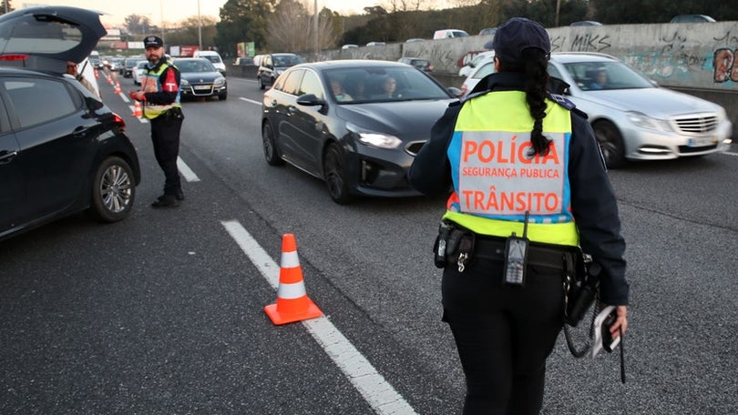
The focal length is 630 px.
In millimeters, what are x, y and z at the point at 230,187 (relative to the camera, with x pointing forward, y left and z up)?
(8289, 1828, 270)

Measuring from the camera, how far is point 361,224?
6410 mm

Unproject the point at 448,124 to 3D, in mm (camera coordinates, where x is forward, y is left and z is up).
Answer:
(2111, -267, 279)

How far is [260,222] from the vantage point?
652cm

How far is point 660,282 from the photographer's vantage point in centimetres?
469

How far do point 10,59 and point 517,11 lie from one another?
163 feet

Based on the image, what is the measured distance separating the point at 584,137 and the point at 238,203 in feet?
19.2

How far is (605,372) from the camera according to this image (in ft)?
11.1

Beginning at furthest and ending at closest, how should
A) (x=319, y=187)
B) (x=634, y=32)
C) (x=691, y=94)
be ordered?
(x=634, y=32)
(x=691, y=94)
(x=319, y=187)

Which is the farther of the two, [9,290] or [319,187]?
[319,187]

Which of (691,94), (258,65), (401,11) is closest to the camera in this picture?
(691,94)

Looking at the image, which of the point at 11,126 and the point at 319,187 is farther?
the point at 319,187

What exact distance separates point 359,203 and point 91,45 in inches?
136

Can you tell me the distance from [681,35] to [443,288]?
23214 mm

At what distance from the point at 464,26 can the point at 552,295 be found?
57719mm

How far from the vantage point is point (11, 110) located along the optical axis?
5273 millimetres

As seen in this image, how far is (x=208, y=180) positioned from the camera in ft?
28.4

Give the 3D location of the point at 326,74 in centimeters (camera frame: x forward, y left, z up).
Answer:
(799, 54, 169)

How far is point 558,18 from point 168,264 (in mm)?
45504

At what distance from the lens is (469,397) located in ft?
6.95

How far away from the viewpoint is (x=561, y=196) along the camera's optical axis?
1980 millimetres

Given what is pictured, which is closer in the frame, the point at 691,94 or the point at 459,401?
the point at 459,401

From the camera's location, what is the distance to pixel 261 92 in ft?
90.7
